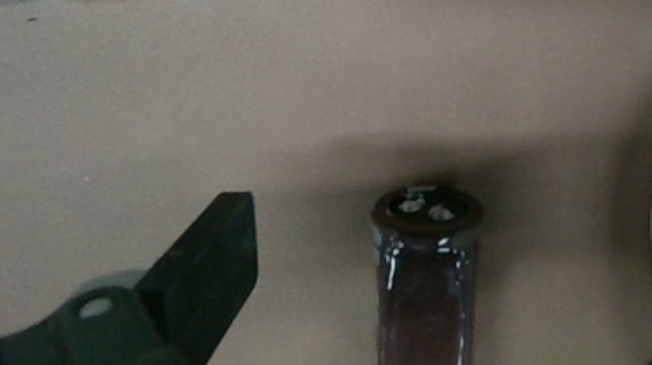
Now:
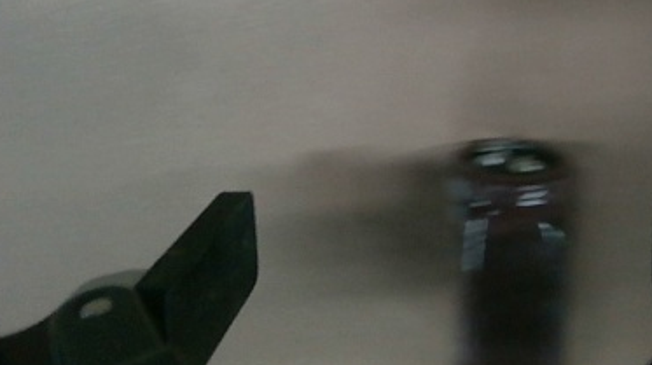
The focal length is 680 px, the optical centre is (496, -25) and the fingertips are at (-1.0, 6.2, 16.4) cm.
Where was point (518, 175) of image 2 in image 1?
[429, 224]
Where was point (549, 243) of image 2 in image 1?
[455, 285]
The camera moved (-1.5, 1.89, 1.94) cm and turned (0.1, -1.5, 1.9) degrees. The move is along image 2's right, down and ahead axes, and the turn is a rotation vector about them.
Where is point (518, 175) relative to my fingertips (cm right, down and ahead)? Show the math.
In image 1: (429, 224)
Lens distortion: small
Corrected for the turn = (429, 224) rotated by (-0.1, 1.5, -1.9) degrees = (455, 227)
Parallax in x = 455 − 518 = -63 px
Pixels from centre = 455 − 496 = -41 px
Depth = (focal length × move right − pixels from centre × move ahead) / parallax = (680 × (-1.5) − (-41) × 1.94) / (-63) = (-1020 − (-79.54)) / (-63) = -940.46 / (-63) = 14.9 cm
Right of the camera = (x − centre x) × depth / focal length = (518 − 496) × 14.9 / 680 = 0.5 cm
Down from the camera = (y − centre y) × depth / focal length = (175 − (-25)) × 14.9 / 680 = 4.4 cm
From the fingertips = (right, down, depth) − fingertips = (0.5, 4.4, 14.9) − (-1.0, 6.2, 16.4) = (1.5, -1.8, -1.5) cm
Is that point where the fingertips would close? no
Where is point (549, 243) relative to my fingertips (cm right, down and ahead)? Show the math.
In image 1: (455, 285)
Lens distortion: small
Corrected for the turn = (455, 285) rotated by (-0.1, 1.5, -1.9) degrees = (483, 287)
Parallax in x = 483 − 549 = -66 px
Pixels from centre = 483 − 496 = -13 px
Depth = (focal length × move right − pixels from centre × move ahead) / parallax = (680 × (-1.5) − (-13) × 1.94) / (-66) = (-1020 − (-25.22)) / (-66) = -994.78 / (-66) = 15.1 cm
Right of the camera = (x − centre x) × depth / focal length = (549 − 496) × 15.1 / 680 = 1.2 cm
Down from the camera = (y − centre y) × depth / focal length = (243 − (-25)) × 15.1 / 680 = 6.0 cm
From the fingertips = (right, down, depth) − fingertips = (1.2, 6.0, 15.1) − (-1.0, 6.2, 16.4) = (2.2, -0.2, -1.3) cm
Is that point where the fingertips would close? maybe
